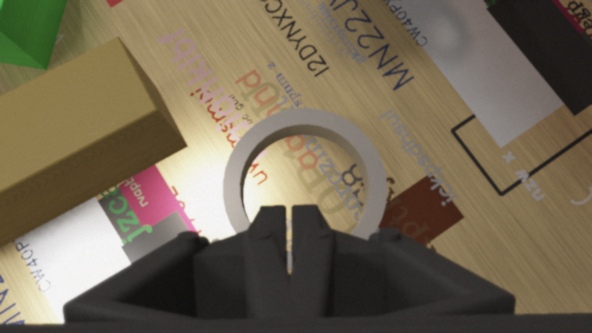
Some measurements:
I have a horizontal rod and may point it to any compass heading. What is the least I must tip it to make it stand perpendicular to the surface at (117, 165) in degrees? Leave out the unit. 0
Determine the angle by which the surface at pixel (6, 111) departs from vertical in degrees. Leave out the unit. 90
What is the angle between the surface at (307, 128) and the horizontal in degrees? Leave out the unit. 88
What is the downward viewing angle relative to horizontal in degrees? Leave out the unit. 78
